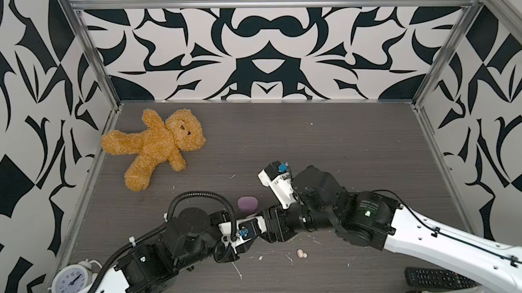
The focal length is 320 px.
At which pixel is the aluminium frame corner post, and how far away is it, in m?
(475, 8), 0.960 m
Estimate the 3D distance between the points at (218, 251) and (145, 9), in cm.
76.8
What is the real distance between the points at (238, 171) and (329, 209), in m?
0.550
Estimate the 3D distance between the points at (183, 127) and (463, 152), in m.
0.907
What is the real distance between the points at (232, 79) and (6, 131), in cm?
71.3
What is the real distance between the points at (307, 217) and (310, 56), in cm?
71.6
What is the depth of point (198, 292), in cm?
81.6
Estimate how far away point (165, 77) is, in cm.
119.6
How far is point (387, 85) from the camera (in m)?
1.228
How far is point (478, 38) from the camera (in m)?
1.021
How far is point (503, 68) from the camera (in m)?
0.872
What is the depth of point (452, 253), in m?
0.452
